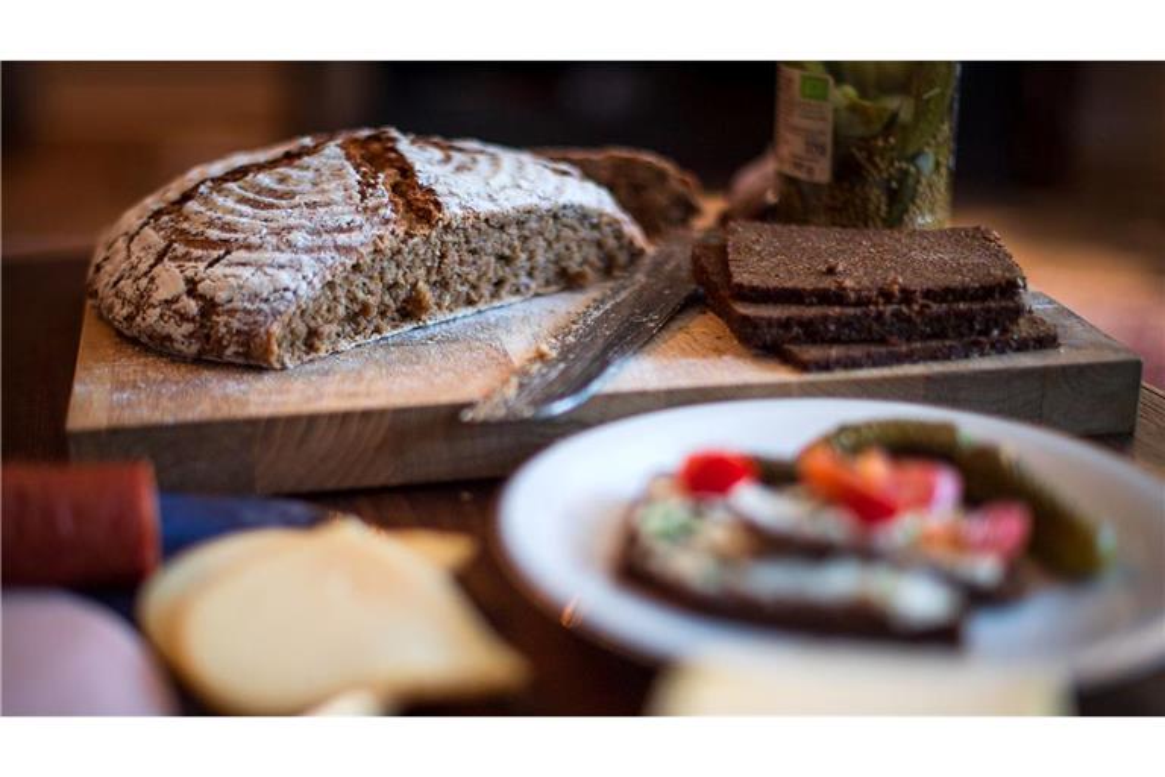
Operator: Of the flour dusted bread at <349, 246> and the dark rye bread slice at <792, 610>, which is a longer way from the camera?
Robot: the flour dusted bread
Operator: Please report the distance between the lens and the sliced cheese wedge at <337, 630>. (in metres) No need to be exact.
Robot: 0.54 m
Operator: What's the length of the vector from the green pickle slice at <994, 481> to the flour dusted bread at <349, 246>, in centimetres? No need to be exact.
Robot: 28 cm
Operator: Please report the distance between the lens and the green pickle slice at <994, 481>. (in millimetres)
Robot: 595 mm
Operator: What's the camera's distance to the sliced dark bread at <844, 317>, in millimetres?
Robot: 745 mm
